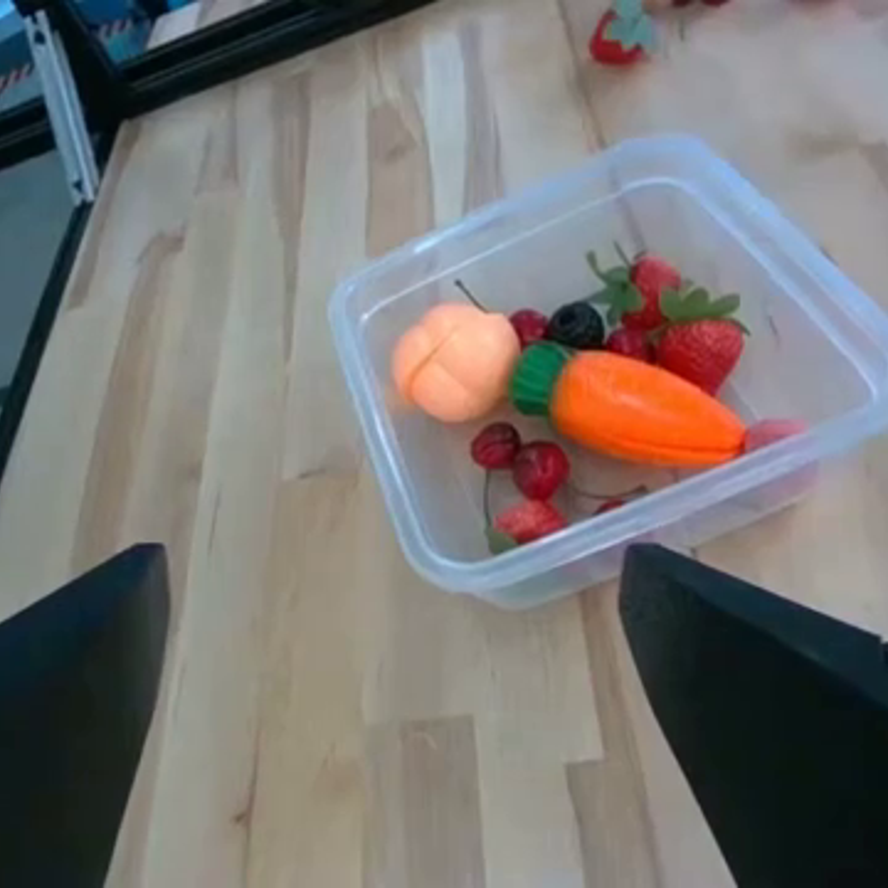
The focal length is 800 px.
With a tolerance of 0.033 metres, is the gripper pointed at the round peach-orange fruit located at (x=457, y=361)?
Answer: no
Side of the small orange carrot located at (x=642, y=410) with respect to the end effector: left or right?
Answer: right
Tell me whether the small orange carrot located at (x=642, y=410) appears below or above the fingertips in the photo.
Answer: above
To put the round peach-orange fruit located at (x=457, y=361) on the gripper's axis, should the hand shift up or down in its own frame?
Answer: down
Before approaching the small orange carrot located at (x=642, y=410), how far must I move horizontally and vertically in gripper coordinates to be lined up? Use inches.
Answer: right by 3.9; down by 1.5
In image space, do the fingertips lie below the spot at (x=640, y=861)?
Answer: no
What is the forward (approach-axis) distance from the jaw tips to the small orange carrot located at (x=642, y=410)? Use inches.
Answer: 7.4
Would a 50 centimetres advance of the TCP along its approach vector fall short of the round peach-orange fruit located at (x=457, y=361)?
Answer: no
